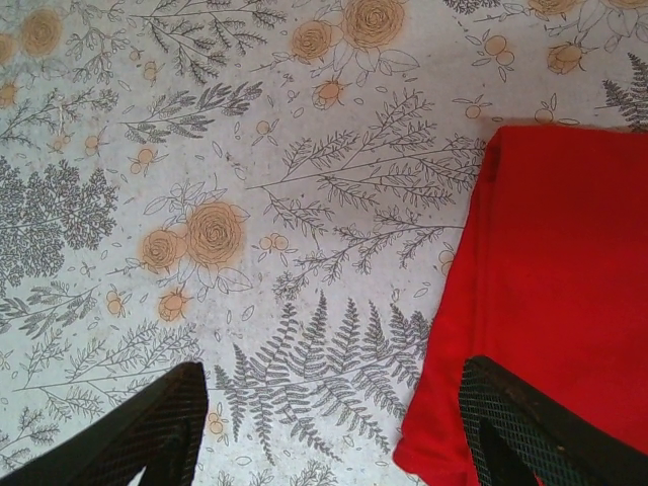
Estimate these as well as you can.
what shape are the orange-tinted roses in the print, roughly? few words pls Roughly round
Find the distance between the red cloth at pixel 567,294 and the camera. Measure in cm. approximately 19.9 cm
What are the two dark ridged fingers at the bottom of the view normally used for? They are used to grip and pick up objects.
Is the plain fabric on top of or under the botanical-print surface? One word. Top
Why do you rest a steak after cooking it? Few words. So it keeps its juices
